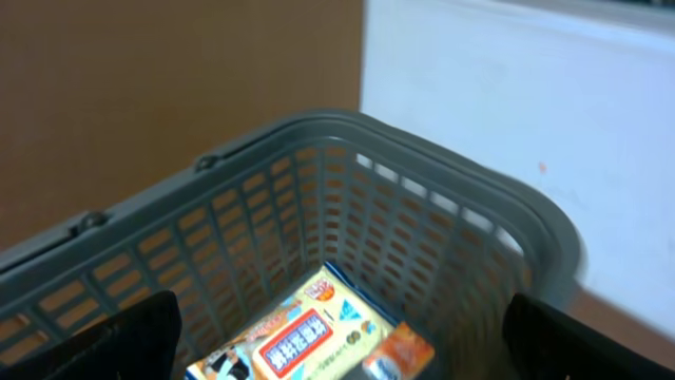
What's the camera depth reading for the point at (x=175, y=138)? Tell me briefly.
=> Around 16.8 inches.
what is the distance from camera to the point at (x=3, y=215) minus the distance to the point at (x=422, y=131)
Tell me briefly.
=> -12.0 inches.
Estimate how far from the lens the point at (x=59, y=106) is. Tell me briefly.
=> Around 12.6 inches.
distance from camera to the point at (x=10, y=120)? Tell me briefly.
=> Roughly 11.8 inches.
